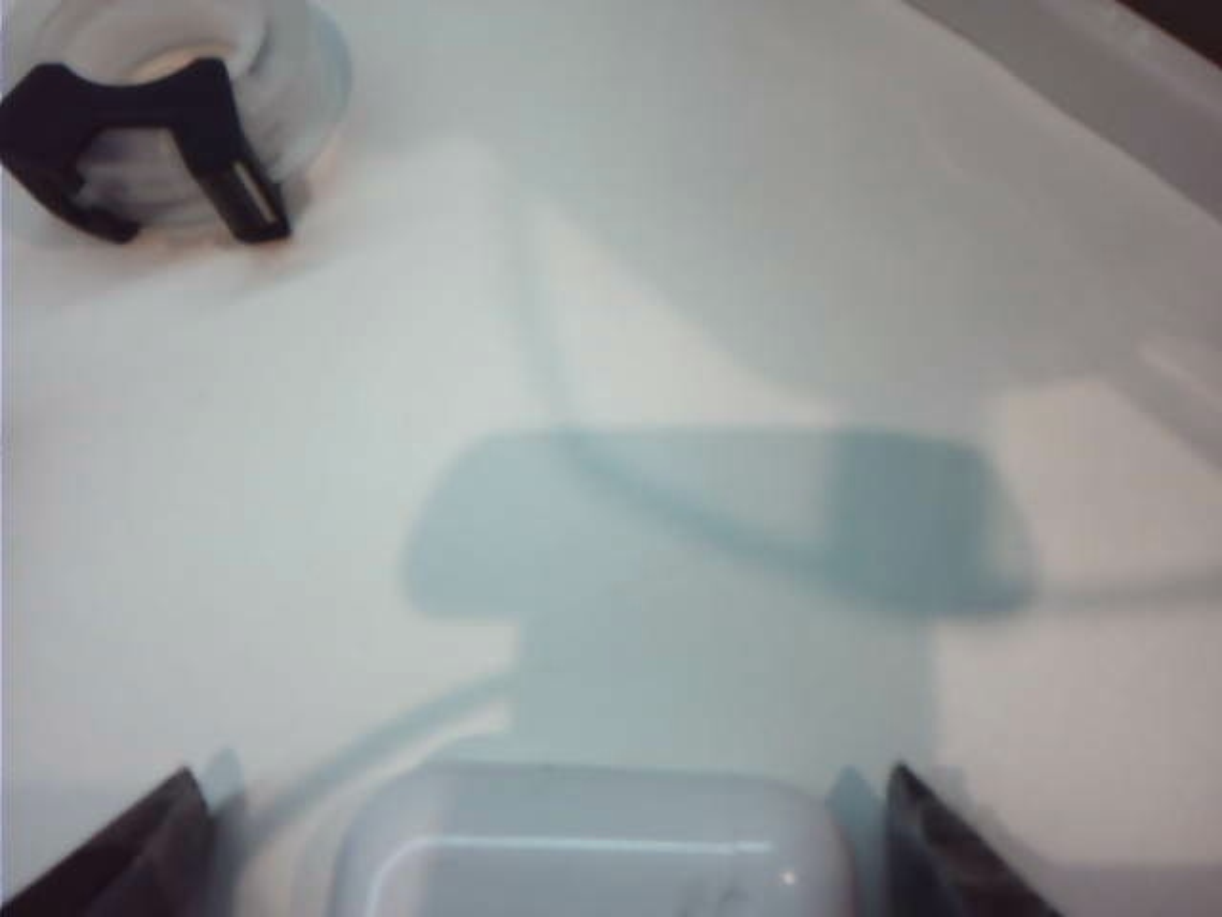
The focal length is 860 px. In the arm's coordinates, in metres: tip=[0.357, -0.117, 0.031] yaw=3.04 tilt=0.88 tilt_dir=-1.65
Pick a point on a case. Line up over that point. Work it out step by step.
Case: at (594, 841)
Spot straight below the gripper: (542, 808)
Offset right in the picture ≈ 0.006 m
Offset up in the picture ≈ -0.003 m
Picture right, in the arm's axes = (cos(yaw), sin(yaw)) = (cos(3.04), sin(3.04)) = (-0.995, 0.101)
Picture up, in the arm's axes = (-sin(yaw), cos(yaw)) = (-0.101, -0.995)
Move = offset right × picture right + offset up × picture up = 0.006 × (-0.995, 0.101) + (-0.003) × (-0.101, -0.995) = (-0.006, 0.004) m
Goal = tip + move = (0.357, -0.117) + (-0.006, 0.004) = (0.351, -0.113) m
Distance to move = √((-0.006)² + 0.004²) = 0.007 m
Already lined up (within 0.02 m)? 0.007 < 0.02, so yes
